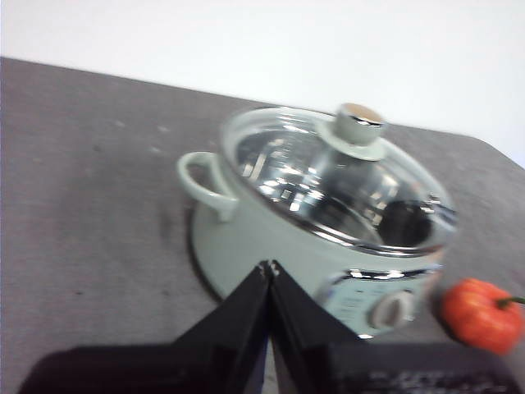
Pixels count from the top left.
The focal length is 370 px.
* **tool tip to the pot at (308,192) along axis:** 334mm
* **the knob at (392,309) sideways distance from gripper:** right by 98mm
* **required lateral move for the pot at (308,192):** right
* **fingers to the knob at (392,309) forward along the gripper's pointing direction:** 131mm
* **the knob at (392,309) up/down from approach axis (gripper frame):** down by 115mm
